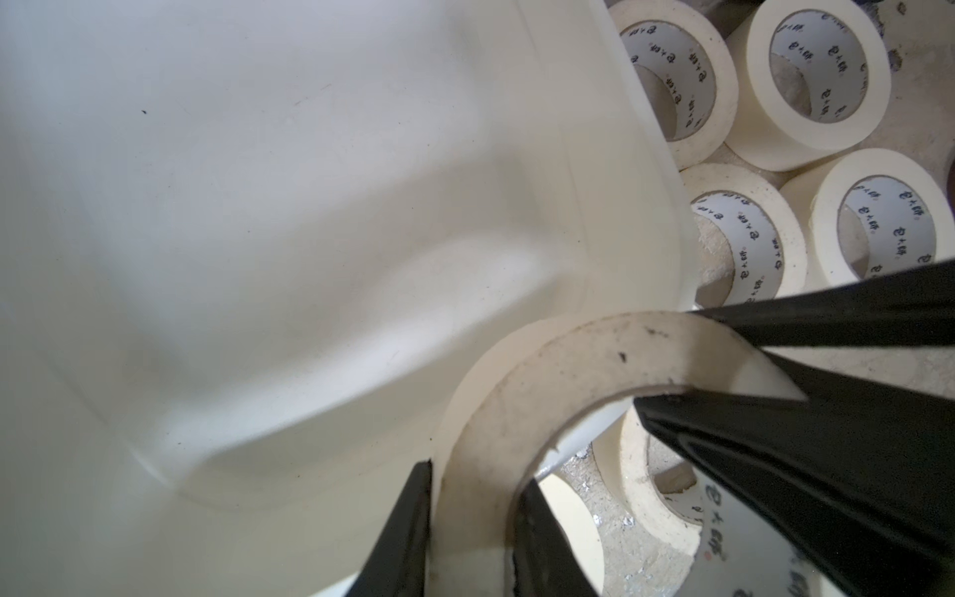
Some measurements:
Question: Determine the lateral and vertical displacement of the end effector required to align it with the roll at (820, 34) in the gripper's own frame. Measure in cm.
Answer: right: 26.4 centimetres / up: 13.8 centimetres

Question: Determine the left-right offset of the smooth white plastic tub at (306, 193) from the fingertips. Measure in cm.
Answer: left: 11.2 centimetres

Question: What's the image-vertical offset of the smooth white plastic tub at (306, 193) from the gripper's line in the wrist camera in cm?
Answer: up: 4.2 centimetres

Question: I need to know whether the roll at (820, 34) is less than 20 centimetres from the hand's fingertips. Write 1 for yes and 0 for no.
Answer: 0

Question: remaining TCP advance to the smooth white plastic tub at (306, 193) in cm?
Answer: 16.6 centimetres

